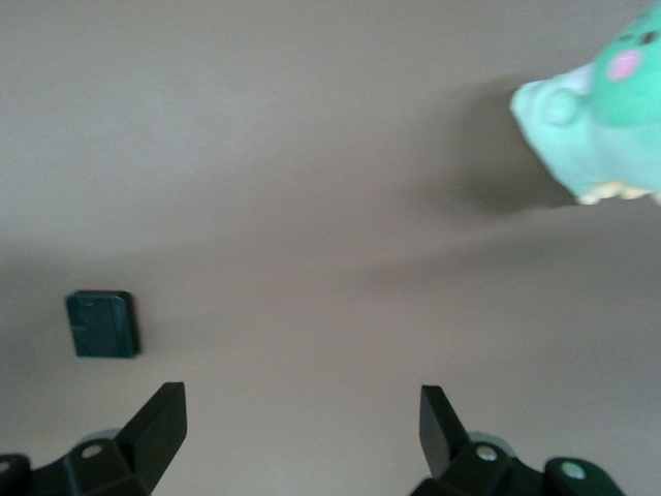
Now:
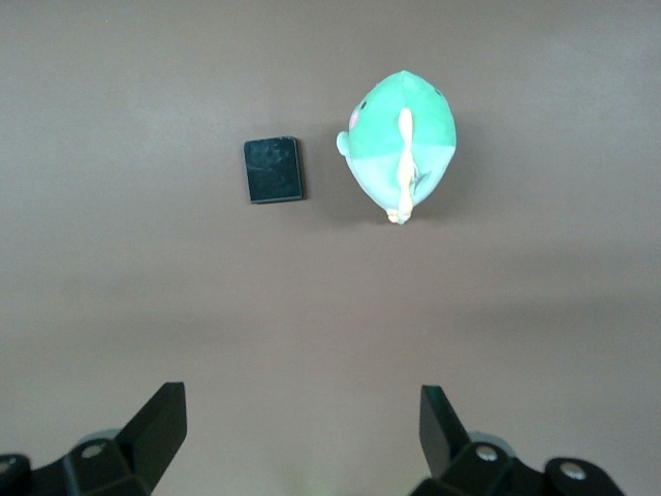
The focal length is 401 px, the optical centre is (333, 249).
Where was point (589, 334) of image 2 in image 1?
out of view
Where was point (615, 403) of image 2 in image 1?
out of view
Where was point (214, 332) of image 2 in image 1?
[343, 368]
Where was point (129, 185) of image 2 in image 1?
[213, 199]
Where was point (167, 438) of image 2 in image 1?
on the gripper
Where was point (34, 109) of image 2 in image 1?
[69, 113]
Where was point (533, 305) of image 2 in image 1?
out of view
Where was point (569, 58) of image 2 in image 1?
out of view
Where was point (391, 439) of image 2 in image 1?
hidden
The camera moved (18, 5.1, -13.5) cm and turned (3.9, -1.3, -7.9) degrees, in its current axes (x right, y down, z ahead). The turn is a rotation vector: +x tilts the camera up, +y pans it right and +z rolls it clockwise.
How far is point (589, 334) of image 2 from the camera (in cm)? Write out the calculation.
Same point in image 1: out of view, so can't triangulate
Depth ≈ 54.3 cm
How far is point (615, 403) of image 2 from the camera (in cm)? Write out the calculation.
Same point in image 1: out of view, so can't triangulate
Depth ≈ 55.7 cm
